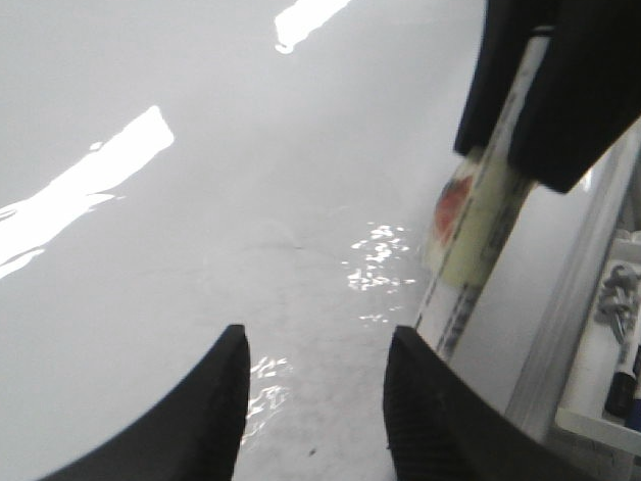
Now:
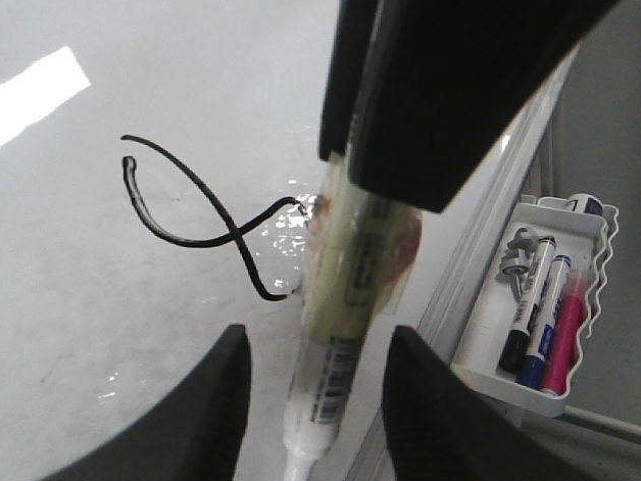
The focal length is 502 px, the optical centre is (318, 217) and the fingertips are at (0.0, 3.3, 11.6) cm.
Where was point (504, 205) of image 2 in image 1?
[600, 244]
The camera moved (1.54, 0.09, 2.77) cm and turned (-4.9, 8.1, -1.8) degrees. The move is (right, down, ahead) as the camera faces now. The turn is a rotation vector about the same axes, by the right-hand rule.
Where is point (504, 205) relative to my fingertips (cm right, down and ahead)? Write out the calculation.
In image 1: (600, 244)
Lens distortion: small
Without the rotation = (600, 244) rotated by (4.9, -8.1, 1.8) degrees = (512, 208)
Parallax in x = 512 − 504 = 8 px, too small to triangulate
Depth ≈ 30.2 cm
Right of the camera = (x − centre x) × depth ÷ focal length = (504 − 318) × 30.2 ÷ 502 = 11.2 cm
Down from the camera = (y − centre y) × depth ÷ focal length = (205 − 217) × 30.2 ÷ 502 = -0.7 cm
Offset = (right, down, depth) − fingertips = (11.2, -0.7, 30.2) − (0.0, 3.3, 11.6) = (11.2, -4.0, 18.6) cm
Between the fingers? no
